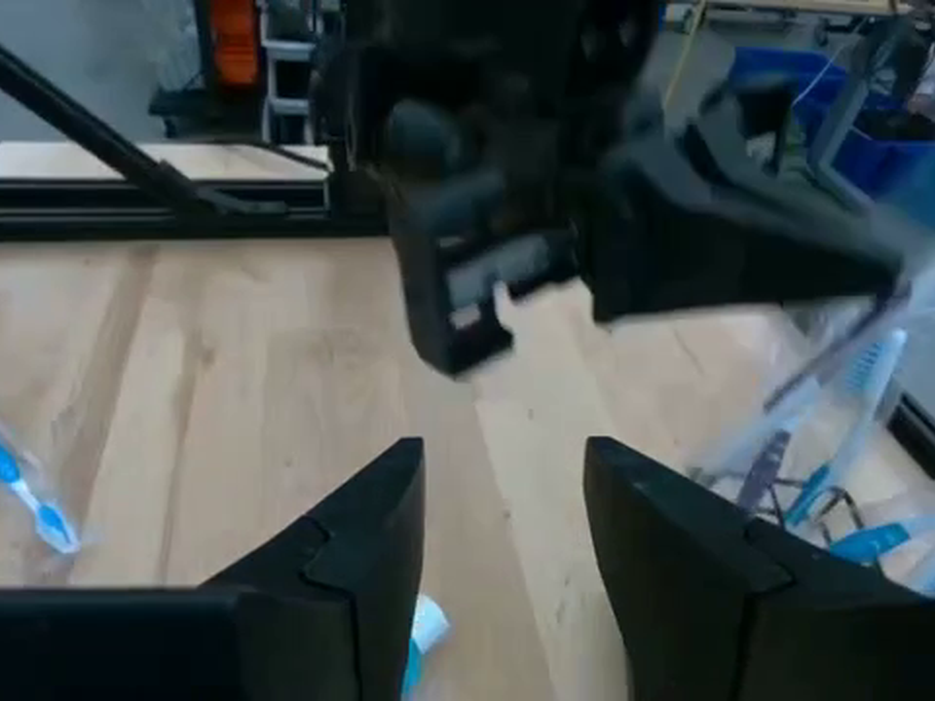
(1) For the fingers to point straight at the toothbrush located at (53, 526), how much horizontal and vertical travel is needed?
Solution: left: 0.215 m / down: 0.144 m
(2) To center the white cap on the gripper's axis, what sideways and vertical motion is required?
Solution: left: 0.017 m / down: 0.173 m
